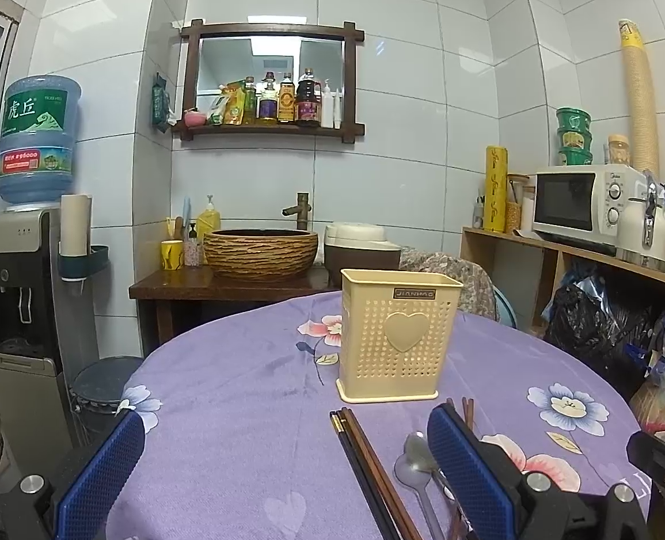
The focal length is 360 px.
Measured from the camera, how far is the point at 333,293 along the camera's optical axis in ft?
2.677

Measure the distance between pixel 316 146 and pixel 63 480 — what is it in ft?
4.838

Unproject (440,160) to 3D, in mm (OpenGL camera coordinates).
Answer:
(495, 501, -1506)

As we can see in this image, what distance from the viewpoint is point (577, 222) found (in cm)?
95.6

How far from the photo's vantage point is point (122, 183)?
93.9cm

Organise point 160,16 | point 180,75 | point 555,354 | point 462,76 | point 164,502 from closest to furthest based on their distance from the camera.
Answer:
point 164,502, point 555,354, point 160,16, point 180,75, point 462,76

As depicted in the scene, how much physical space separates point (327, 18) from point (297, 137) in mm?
622

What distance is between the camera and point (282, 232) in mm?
1323

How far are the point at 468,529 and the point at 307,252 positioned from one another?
3.129 ft

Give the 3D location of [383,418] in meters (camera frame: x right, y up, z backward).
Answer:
(0.064, -0.173, -0.389)

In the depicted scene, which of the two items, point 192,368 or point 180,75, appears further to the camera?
point 180,75

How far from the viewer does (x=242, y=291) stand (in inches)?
38.98

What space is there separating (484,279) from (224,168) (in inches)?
42.42

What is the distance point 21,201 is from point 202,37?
103.6 centimetres

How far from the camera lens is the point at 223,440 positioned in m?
0.318

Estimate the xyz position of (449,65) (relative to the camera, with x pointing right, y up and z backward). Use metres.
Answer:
(0.590, 0.990, -1.435)

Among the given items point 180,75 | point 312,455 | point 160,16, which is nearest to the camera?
point 312,455

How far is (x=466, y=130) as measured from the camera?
1.500 m

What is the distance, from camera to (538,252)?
1263 mm

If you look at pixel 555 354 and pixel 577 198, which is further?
pixel 577 198

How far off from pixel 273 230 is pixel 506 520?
4.352 ft

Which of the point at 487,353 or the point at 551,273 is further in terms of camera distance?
the point at 551,273

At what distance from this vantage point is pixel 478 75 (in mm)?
1461
